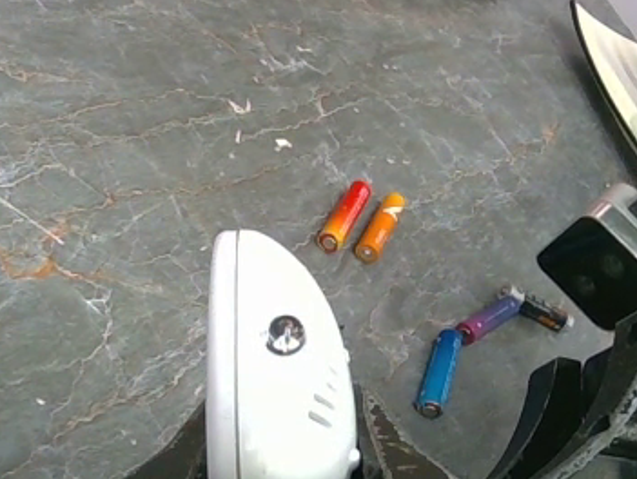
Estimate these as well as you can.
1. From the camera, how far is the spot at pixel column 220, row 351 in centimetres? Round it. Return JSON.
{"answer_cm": 9}
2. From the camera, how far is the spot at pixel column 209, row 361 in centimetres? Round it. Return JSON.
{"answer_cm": 9}
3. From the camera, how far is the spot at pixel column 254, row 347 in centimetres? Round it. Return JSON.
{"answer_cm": 9}
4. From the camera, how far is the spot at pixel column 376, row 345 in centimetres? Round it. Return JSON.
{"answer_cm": 28}
